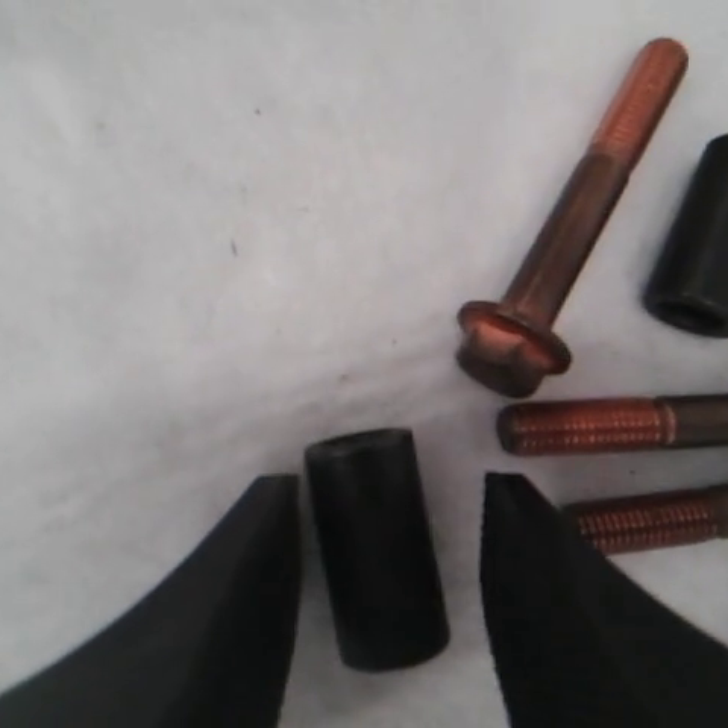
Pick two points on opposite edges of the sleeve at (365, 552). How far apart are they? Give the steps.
Actual size ~ 1.7 cm
Edge pixels: (322, 561), (432, 540)
Size in pixels = sqrt((432 - 322)**2 + (561 - 540)**2) = 112 px
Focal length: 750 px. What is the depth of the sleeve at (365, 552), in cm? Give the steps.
Distance = focal length * actual size / size in pixels = 750 * 1.7 / 112 = 11.4 cm
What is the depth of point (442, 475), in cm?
12.7
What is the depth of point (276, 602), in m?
0.099
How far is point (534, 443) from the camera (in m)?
0.124
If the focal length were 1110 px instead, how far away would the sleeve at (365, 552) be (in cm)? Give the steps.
Distance = focal length * actual size / size in pixels = 1110 * 1.7 / 112 = 16.8 cm
